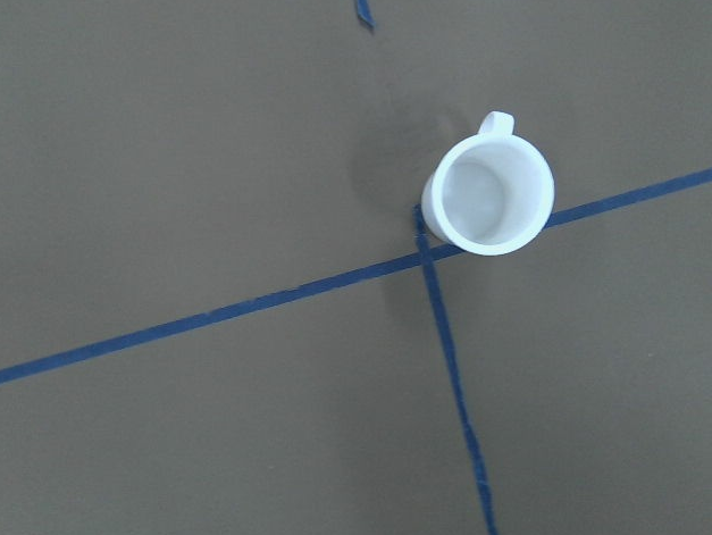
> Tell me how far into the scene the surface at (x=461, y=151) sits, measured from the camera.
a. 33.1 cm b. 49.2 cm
a. 33.1 cm
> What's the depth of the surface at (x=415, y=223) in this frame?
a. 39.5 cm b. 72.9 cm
a. 39.5 cm
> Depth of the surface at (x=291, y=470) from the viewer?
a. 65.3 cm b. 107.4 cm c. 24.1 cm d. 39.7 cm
d. 39.7 cm
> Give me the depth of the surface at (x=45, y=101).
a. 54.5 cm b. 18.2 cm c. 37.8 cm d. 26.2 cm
c. 37.8 cm
